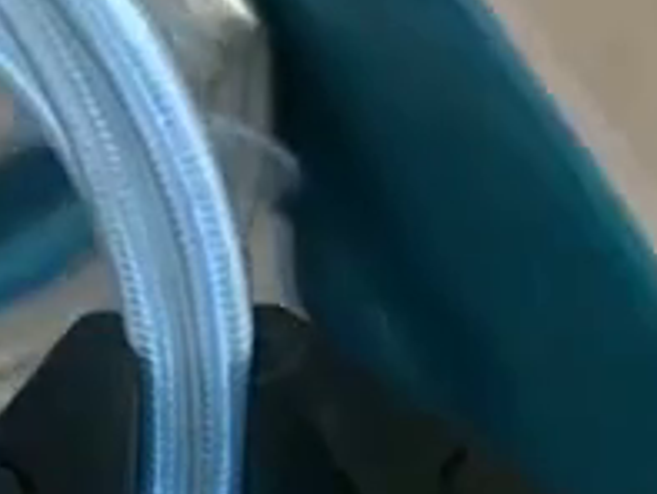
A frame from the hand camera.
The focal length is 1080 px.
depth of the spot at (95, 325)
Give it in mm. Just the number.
98
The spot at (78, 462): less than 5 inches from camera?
yes
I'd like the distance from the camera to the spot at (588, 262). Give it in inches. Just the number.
5.5
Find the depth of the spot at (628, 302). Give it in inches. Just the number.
5.4
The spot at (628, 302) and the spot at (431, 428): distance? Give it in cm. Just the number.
6.0
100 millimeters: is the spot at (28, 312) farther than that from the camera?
yes
